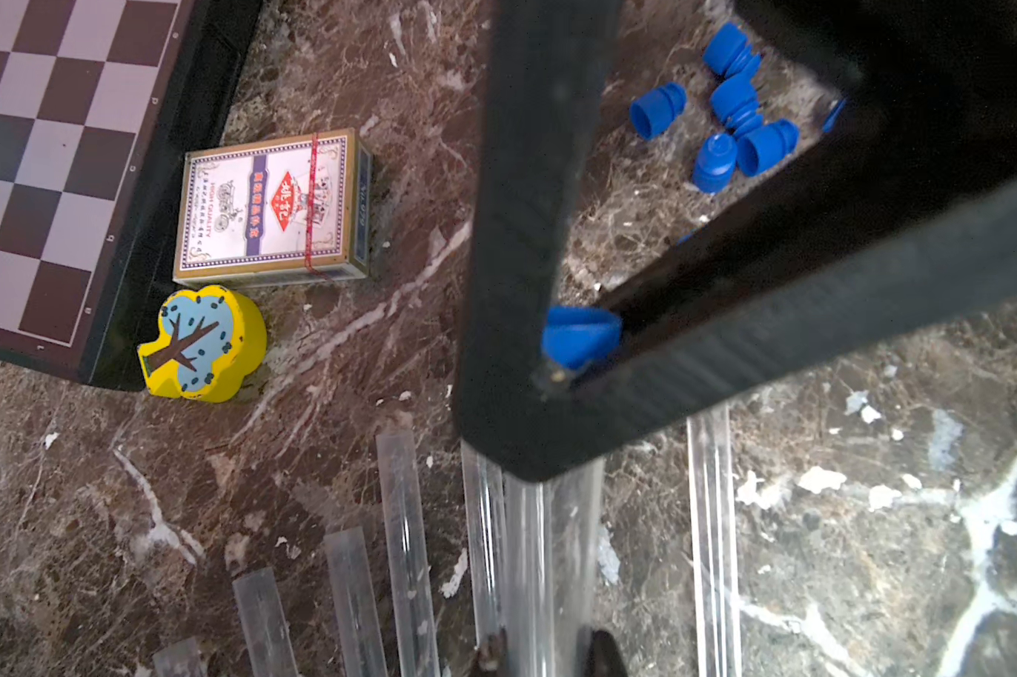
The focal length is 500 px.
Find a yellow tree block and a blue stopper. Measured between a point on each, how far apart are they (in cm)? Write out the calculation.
Yellow tree block: pixel (209, 348), depth: about 22.3 cm
Blue stopper: pixel (659, 104), depth: about 20.0 cm
Gap across the image: about 21.5 cm
Depth gap = 22.3 - 20.0 = 2.3 cm
Distance = sqrt(gap across the image^2 + depth gap^2) = sqrt(21.5^2 + 2.3^2) = 21.6 cm
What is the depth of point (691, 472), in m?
0.190
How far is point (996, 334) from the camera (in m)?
0.177
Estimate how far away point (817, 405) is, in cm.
18.5
